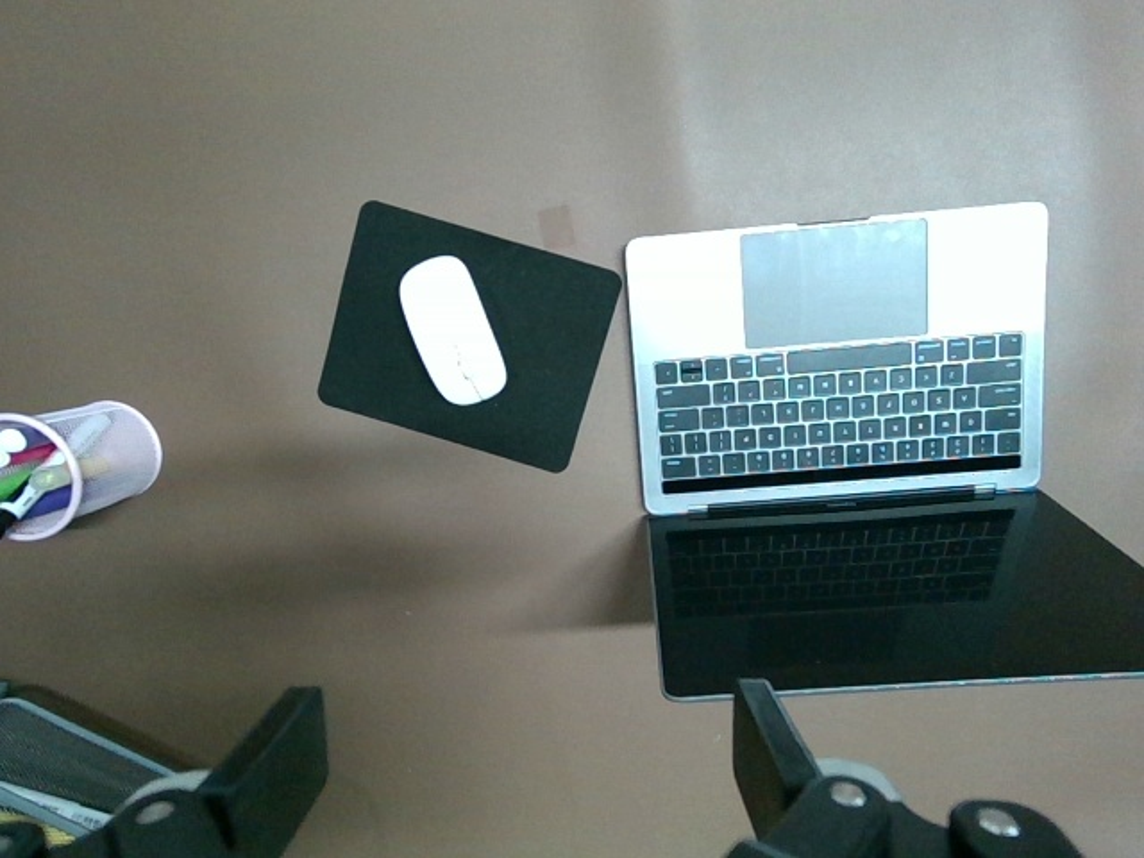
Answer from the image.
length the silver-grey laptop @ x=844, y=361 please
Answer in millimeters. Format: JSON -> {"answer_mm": 299}
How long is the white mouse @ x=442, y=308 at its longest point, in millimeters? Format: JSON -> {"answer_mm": 109}
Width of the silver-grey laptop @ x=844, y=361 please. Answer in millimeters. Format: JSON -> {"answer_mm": 209}
